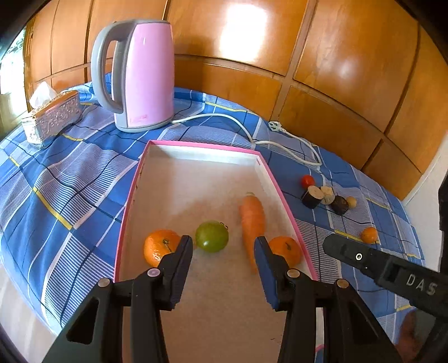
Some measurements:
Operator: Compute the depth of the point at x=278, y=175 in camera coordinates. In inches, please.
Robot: Maybe 12.0in.
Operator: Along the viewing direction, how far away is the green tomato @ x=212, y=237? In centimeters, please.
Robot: It's about 15.6cm away.
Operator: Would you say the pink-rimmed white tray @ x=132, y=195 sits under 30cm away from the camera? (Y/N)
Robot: Y
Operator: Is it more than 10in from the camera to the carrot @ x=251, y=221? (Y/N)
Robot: N
